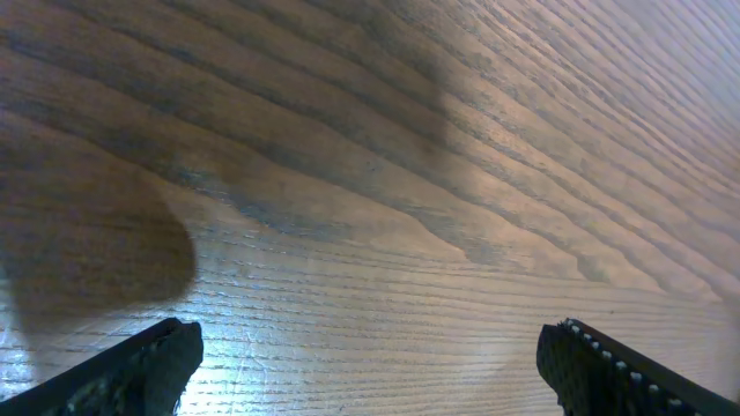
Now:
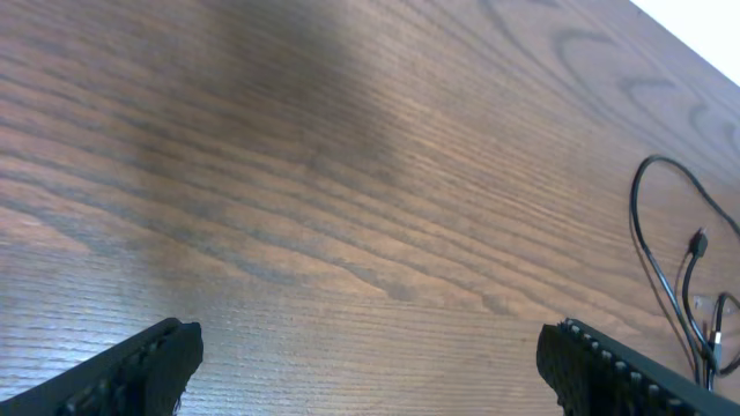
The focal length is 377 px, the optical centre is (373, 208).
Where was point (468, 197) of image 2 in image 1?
[588, 113]
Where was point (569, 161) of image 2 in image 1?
[712, 72]
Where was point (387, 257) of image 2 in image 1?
[472, 199]
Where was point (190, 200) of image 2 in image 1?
[140, 74]
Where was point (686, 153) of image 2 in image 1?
out of view
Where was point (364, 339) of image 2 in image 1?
[427, 319]
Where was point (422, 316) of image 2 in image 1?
[505, 285]
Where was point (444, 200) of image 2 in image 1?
[558, 116]
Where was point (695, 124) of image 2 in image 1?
out of view
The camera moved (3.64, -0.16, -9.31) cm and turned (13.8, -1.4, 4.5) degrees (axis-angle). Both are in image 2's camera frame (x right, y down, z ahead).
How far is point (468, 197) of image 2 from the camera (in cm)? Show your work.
Match in image 1: (588, 113)
Lens distortion: small
Corrected for the turn = (588, 113) rotated by (-13.8, 1.4, -4.5) degrees = (588, 189)
Parallax in x = 588 - 468 = 120 px
Pixels from centre = 588 - 373 = 215 px
Depth = (focal length * move right - pixels from centre * move ahead) / parallax = (377 * 3.64 - 215 * (-9.31)) / 120 = (1372.28 - (-2001.65)) / 120 = 3373.93 / 120 = 28.1 cm
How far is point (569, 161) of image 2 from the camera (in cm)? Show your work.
Match in image 1: (712, 72)
Lens distortion: small
Corrected for the turn = (712, 72) rotated by (-13.8, 1.4, -4.5) degrees = (699, 141)
Parallax in x = 699 - 569 = 130 px
Pixels from centre = 699 - 373 = 326 px
Depth = (focal length * move right - pixels from centre * move ahead) / parallax = (377 * 3.64 - 326 * (-9.31)) / 130 = (1372.28 - (-3035.06)) / 130 = 4407.34 / 130 = 33.9 cm
